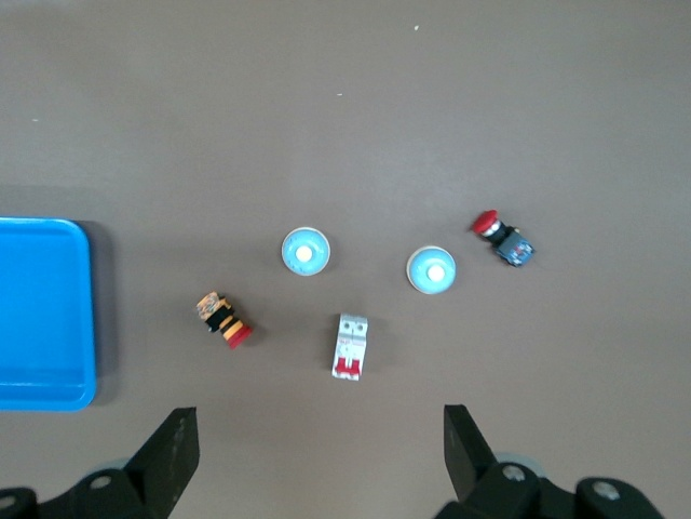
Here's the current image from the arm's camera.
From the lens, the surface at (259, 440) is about 59.9 cm away.
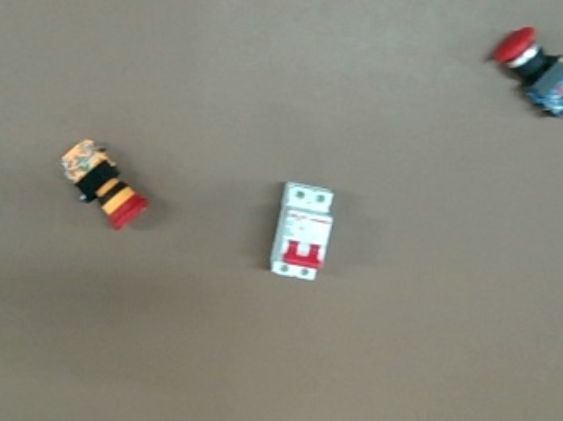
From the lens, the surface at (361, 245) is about 59.9 cm away.
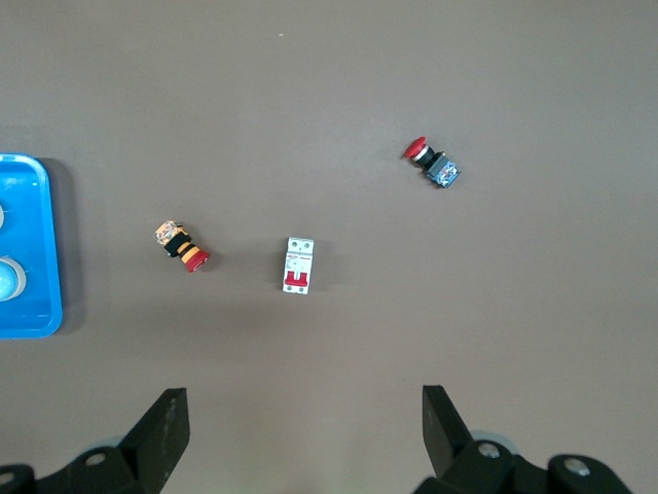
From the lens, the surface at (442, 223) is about 60.8 cm away.
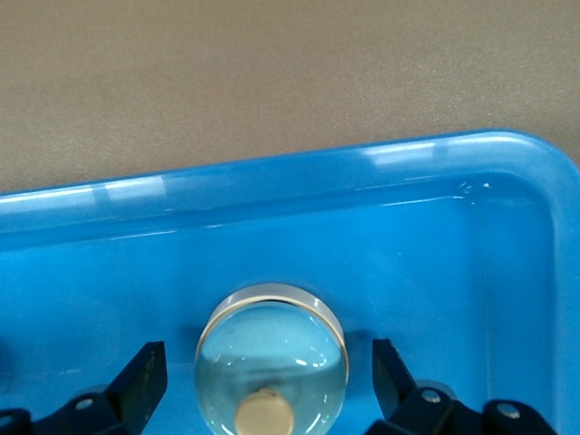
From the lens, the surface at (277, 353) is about 12.2 cm away.
